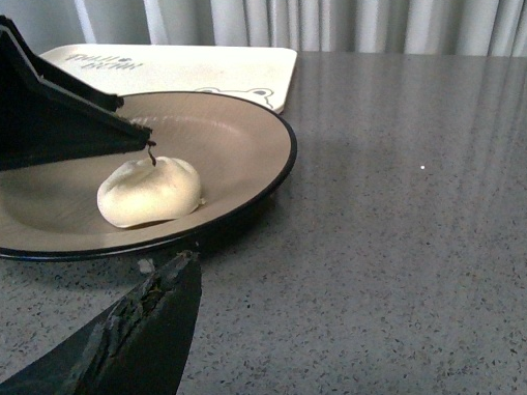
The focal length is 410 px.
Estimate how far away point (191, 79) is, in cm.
56.5
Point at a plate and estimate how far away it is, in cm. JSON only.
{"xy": [240, 146], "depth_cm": 32.7}
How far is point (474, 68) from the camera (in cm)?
64.2
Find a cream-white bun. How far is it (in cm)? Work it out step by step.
Pixel: (142, 193)
Edges: (97, 199), (199, 181)
Size in the image = √((199 − 97)² + (199 − 181)²) = 104 px
True size ≈ 5.9 cm
Depth = focal length × true size ÷ size in the image = 410 × 5.9 ÷ 104 = 23.3 cm
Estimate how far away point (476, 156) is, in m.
0.394
